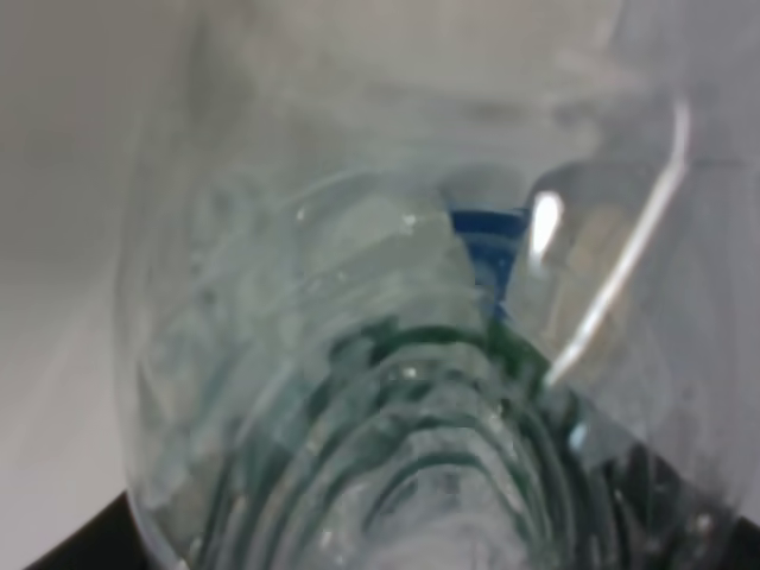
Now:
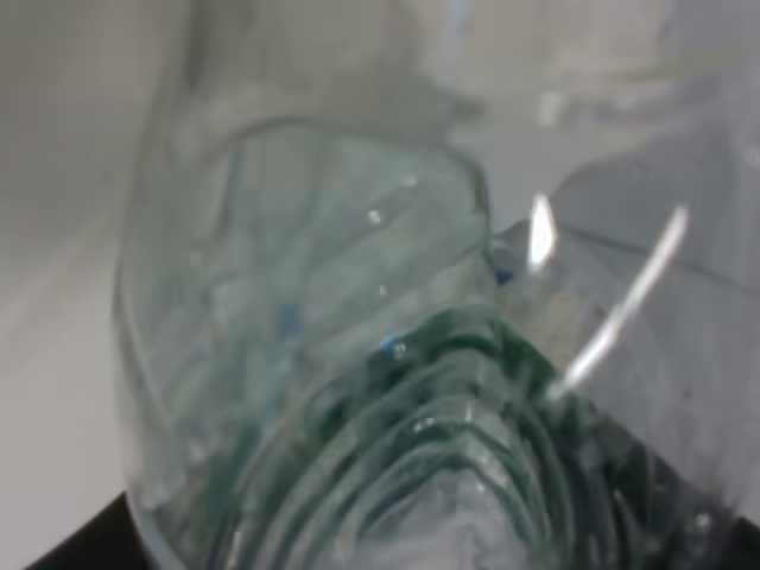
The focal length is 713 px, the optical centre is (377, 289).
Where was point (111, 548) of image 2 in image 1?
on the gripper
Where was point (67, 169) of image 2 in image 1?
[79, 202]
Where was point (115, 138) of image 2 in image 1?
[119, 162]
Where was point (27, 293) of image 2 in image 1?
[72, 328]
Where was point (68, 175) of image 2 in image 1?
[82, 207]
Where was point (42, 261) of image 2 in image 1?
[78, 295]
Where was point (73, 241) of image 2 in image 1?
[103, 270]
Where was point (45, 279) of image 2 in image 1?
[86, 311]
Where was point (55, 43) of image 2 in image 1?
[35, 84]
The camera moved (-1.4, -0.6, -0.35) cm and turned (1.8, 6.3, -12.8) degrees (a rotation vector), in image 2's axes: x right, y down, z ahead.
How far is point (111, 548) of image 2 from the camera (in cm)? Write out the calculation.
Same point in image 1: it moves with the camera, so can't triangulate
Depth by eye ≈ 10.0 cm
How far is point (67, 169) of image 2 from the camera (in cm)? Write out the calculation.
Same point in image 1: (79, 202)
Lens distortion: small
With the camera's turn undone = (79, 202) rotated by (-1.8, -6.3, 12.8) degrees = (11, 145)
Disparity in x = 11 - 67 = -56 px
Pixels from centre = 11 - 377 = -366 px
Depth = (focal length * move right - pixels from centre * move ahead) / disparity = (713 * (-1.4) - (-366) * (-0.35)) / (-56) = (-998.2 - 128.1) / (-56) = -1126.3 / (-56) = 20.1 cm
